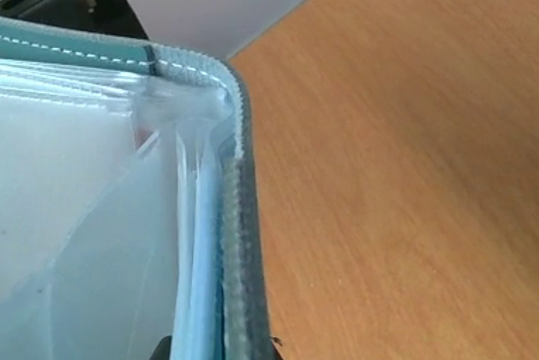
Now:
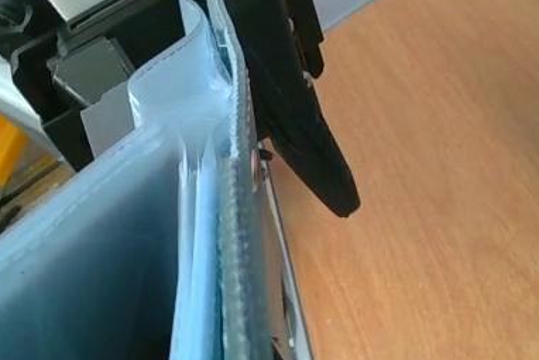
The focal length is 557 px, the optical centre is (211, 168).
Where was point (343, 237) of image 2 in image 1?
[268, 244]
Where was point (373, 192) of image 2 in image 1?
[293, 199]
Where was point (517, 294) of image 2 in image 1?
[424, 280]
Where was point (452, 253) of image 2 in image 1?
[366, 249]
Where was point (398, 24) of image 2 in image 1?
[306, 40]
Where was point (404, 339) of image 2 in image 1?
[329, 334]
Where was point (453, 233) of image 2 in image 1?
[366, 230]
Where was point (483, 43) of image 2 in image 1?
[382, 52]
